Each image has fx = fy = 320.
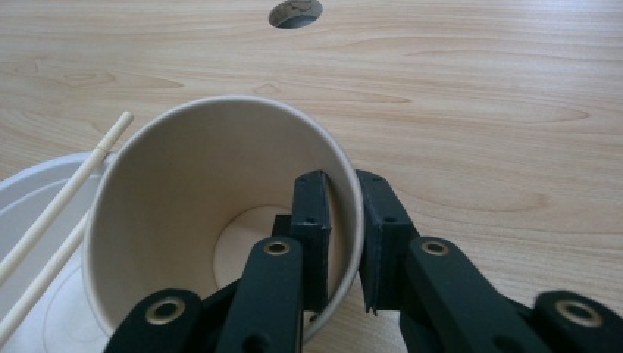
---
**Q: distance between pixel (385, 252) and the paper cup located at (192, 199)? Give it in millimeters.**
99 mm

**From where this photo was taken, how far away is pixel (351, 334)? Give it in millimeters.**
142 mm

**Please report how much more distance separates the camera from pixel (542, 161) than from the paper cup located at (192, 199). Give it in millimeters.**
29 mm

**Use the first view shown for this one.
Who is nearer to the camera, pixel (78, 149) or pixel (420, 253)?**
pixel (420, 253)

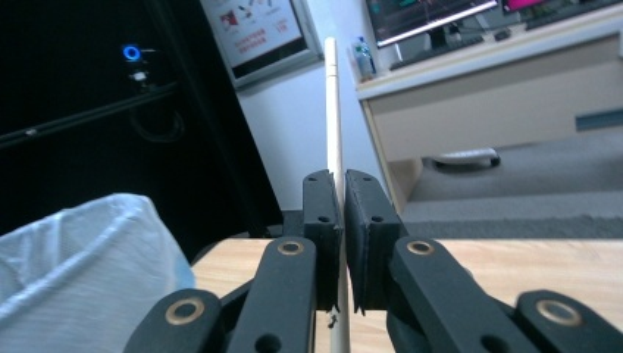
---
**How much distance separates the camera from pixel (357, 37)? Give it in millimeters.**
1544 mm

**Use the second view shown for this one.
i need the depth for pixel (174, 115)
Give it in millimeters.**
1657 mm

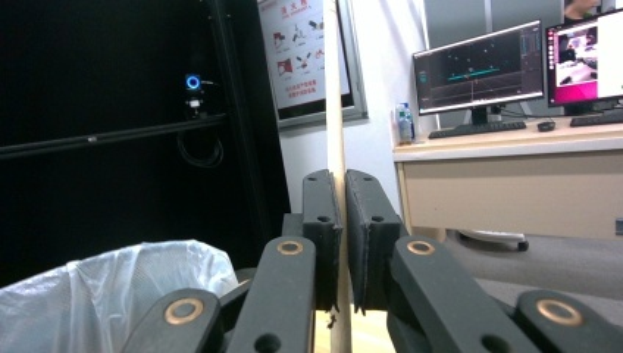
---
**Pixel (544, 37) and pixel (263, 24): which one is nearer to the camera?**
pixel (544, 37)

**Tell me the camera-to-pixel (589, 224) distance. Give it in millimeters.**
1210 mm

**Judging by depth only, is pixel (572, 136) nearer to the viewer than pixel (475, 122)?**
yes

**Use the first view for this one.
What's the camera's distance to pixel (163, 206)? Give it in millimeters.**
124 mm

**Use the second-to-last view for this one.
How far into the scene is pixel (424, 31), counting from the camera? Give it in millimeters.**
1635 mm

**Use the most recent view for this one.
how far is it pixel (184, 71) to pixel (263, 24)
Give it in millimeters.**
539 mm

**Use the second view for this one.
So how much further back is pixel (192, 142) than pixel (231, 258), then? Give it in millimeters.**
1014 mm

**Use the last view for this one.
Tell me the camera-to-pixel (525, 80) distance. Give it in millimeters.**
1494 mm

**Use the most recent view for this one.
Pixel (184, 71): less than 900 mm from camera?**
no

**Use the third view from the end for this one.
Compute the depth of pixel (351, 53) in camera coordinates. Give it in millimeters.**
247 mm

